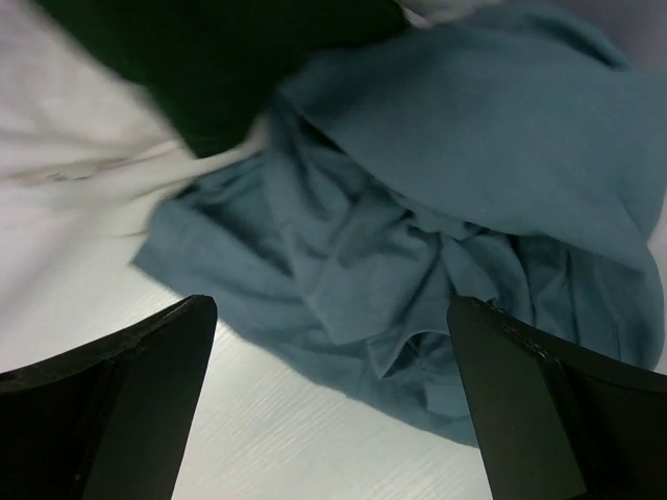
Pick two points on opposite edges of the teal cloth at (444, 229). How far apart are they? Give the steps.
Real span ≈ 26.5 cm
Endpoints: (338, 389), (583, 23)
Span in the image = sqrt((583 - 338)^2 + (389 - 23)^2) = 440 px
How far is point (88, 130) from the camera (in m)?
0.34
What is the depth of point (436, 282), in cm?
24.7
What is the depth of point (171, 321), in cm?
11.3
